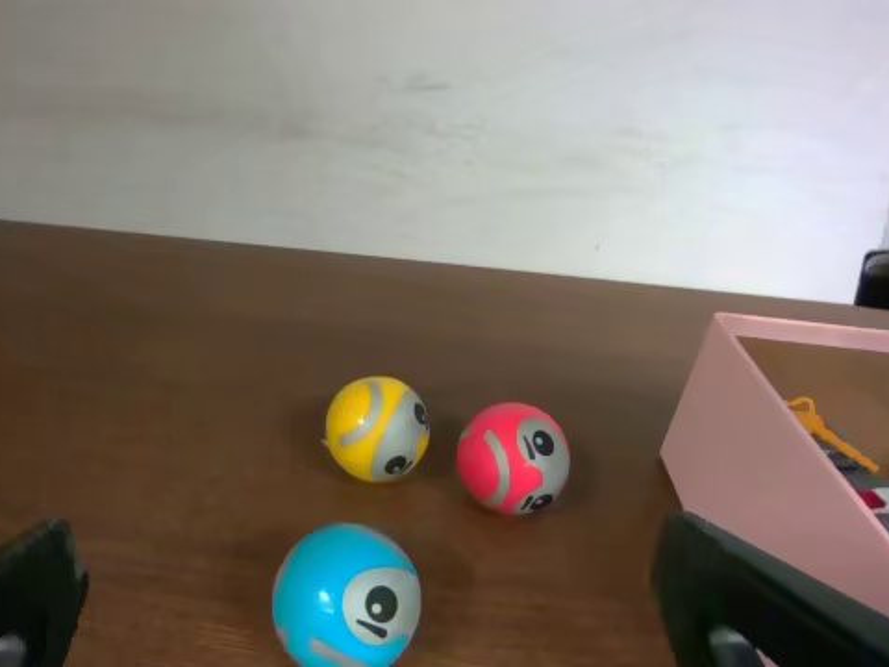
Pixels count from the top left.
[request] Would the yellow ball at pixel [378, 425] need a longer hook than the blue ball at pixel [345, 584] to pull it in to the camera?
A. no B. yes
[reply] B.
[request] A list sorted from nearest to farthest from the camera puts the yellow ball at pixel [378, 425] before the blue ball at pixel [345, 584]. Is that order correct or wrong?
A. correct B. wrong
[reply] B.
